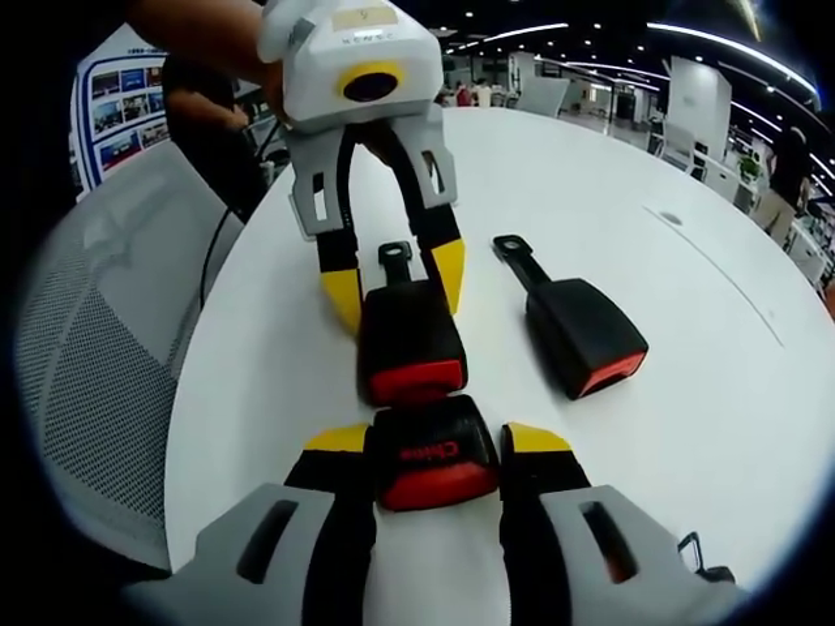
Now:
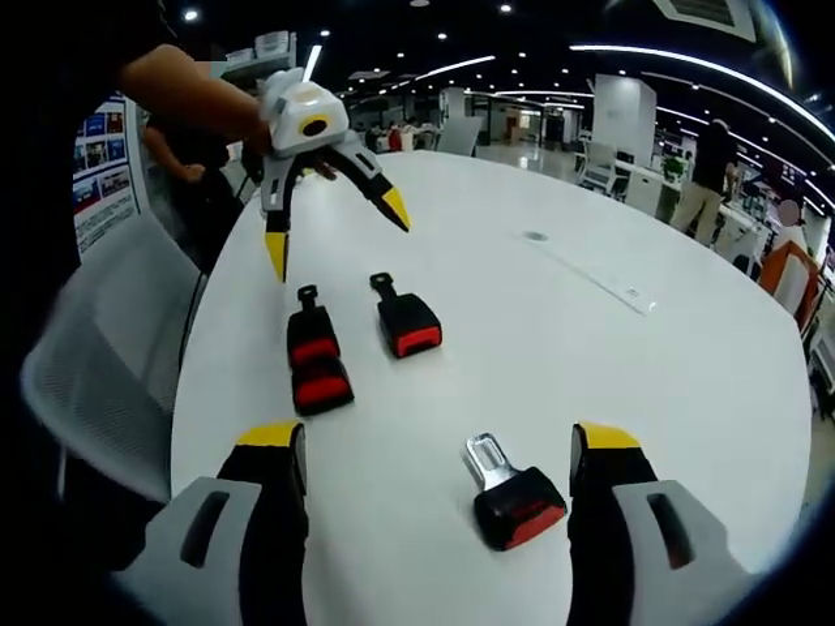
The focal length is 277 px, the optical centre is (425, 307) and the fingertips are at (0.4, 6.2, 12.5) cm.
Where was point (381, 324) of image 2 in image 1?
[531, 323]
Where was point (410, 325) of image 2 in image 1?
[606, 347]
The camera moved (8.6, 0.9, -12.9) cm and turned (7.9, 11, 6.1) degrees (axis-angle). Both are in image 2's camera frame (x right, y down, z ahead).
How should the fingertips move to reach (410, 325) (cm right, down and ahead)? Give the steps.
Match in image 1: (606, 347)
Lens distortion: too large to triangulate
Estimated depth ~ 25.9 cm
Right of the camera = (x - centre x) * depth / focal length = (410 - 425) * 25.9 / 277 = -1.4 cm
Down from the camera = (y - centre y) * depth / focal length = (325 - 307) * 25.9 / 277 = 1.7 cm
Offset = (right, down, depth) - fingertips = (-1.4, 1.7, 25.9) - (0.4, 6.2, 12.5) = (-1.8, -4.5, 13.4) cm
Is that point where the fingertips would close? no
